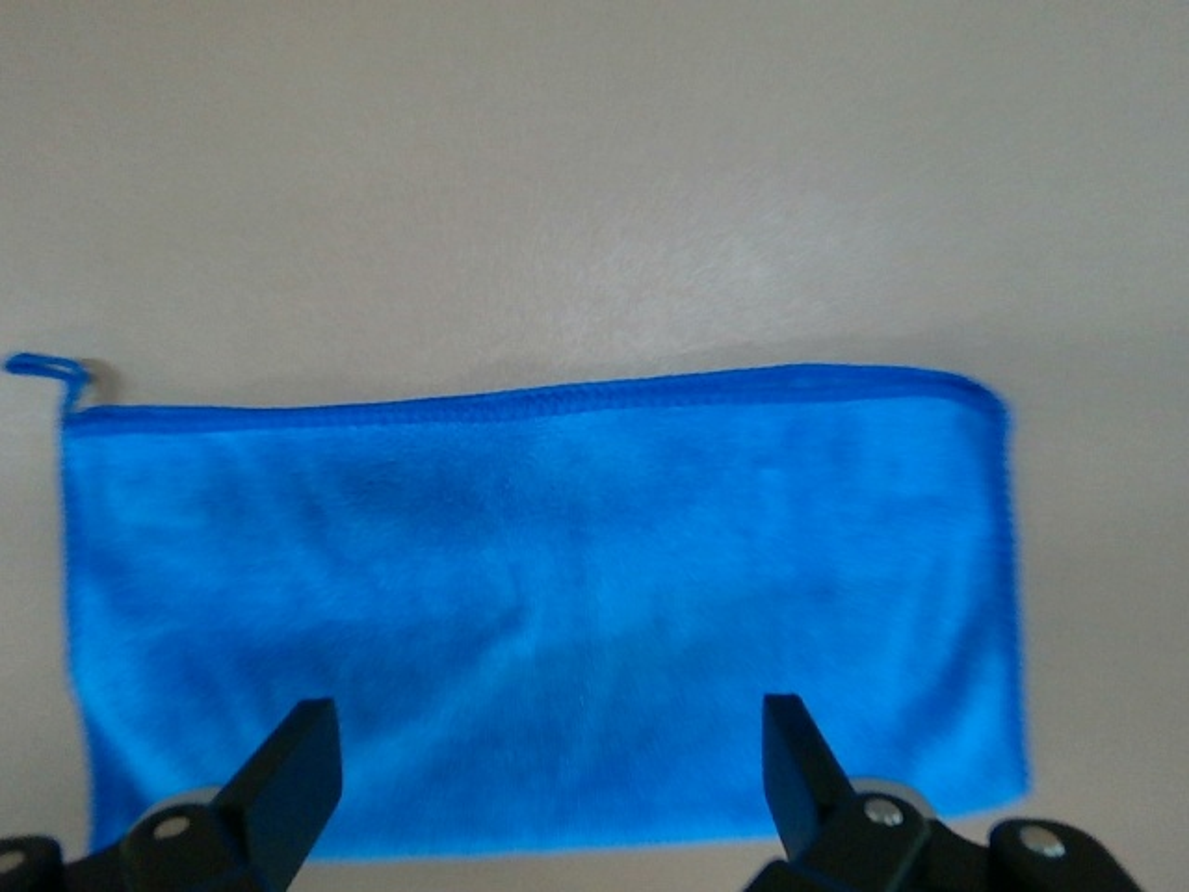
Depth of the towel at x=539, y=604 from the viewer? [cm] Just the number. 23
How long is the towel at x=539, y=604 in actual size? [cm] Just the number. 30
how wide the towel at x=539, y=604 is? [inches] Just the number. 6
